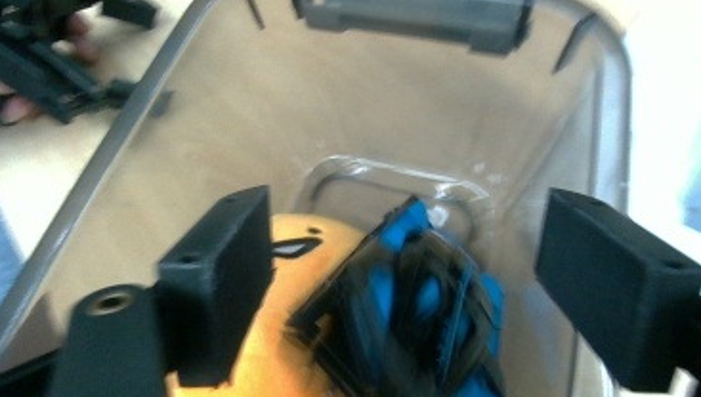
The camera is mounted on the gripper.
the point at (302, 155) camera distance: 283 mm.
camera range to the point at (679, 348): 65 mm.
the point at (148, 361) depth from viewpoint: 53 mm.
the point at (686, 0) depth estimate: 288 mm.
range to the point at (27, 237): 291 mm.
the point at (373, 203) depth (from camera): 261 mm.
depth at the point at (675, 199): 234 mm.
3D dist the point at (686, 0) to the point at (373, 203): 271 mm.
